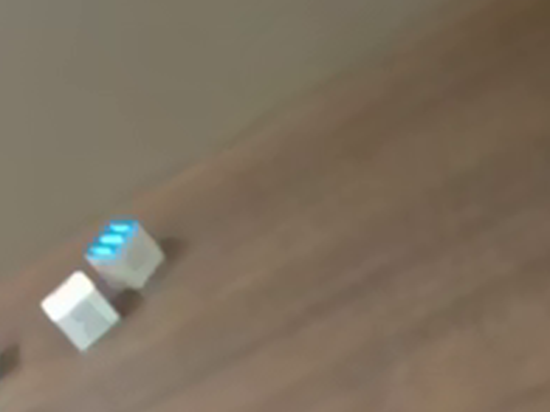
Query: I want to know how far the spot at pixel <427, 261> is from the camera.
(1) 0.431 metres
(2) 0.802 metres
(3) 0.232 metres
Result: 1
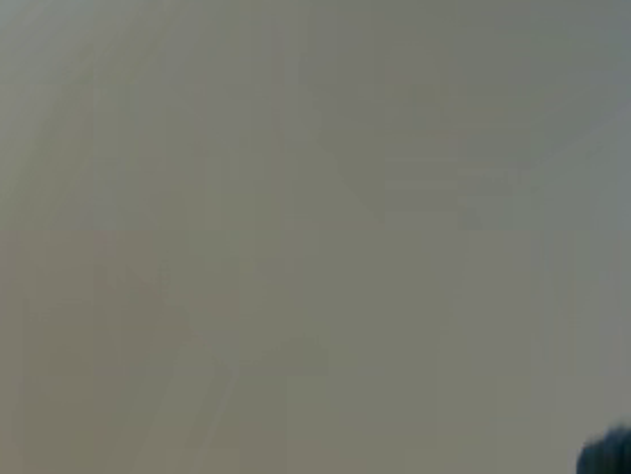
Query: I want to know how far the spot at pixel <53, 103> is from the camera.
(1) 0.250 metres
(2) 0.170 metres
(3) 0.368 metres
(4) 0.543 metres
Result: 4
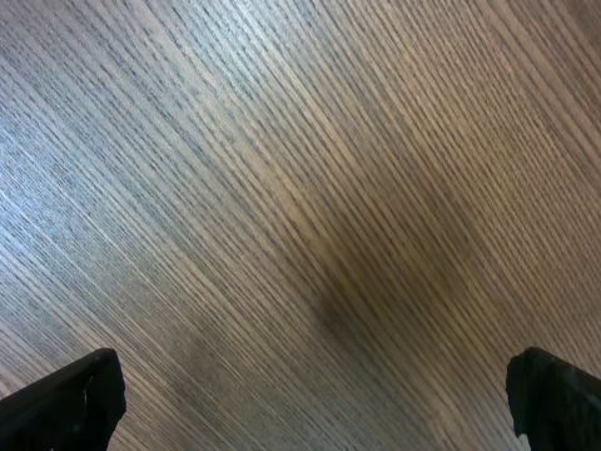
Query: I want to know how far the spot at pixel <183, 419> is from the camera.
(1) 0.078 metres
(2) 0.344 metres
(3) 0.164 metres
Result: 3
